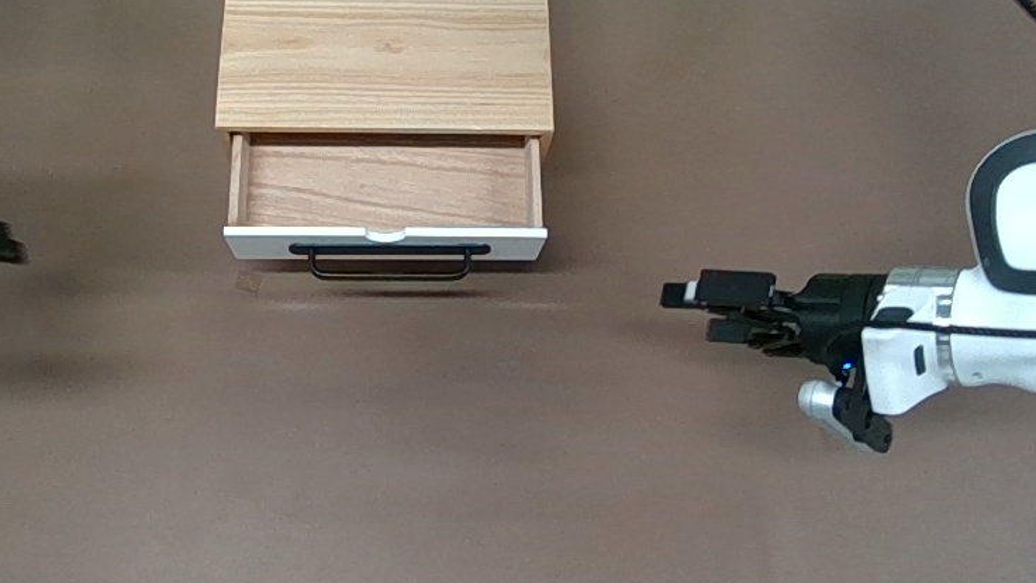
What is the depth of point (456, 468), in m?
1.038
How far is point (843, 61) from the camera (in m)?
1.204
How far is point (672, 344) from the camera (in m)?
1.083
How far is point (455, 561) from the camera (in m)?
1.006
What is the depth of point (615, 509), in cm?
102.6
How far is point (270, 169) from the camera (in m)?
1.018
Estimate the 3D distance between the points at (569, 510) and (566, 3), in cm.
65.9
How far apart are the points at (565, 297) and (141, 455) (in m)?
0.527
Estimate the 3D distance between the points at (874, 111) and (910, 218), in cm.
14.7
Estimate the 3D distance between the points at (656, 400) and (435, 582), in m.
0.327
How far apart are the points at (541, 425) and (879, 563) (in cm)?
39.1
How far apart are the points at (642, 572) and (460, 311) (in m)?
0.351
